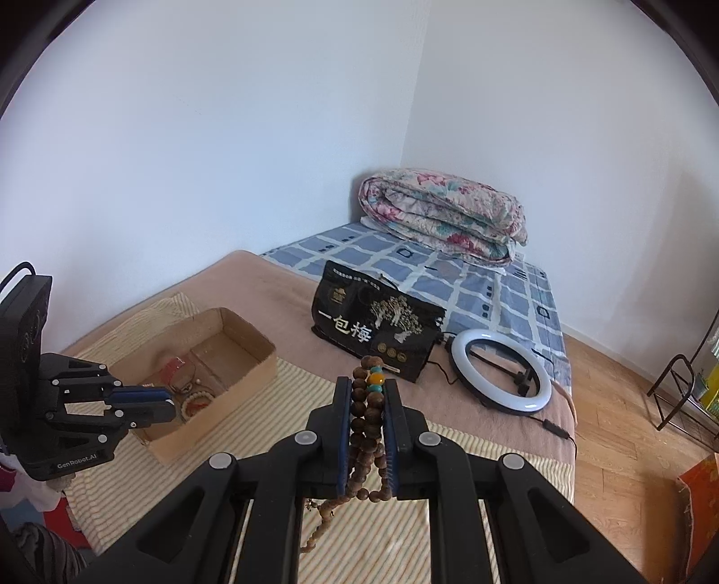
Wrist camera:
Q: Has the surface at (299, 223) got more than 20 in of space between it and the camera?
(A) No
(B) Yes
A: (B)
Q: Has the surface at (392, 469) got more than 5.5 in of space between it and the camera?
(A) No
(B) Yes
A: (A)
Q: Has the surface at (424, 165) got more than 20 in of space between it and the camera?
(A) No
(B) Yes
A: (B)
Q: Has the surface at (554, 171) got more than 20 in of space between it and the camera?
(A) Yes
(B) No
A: (A)
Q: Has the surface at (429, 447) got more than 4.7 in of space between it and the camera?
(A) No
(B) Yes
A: (A)
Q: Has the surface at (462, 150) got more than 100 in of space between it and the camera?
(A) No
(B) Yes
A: (A)
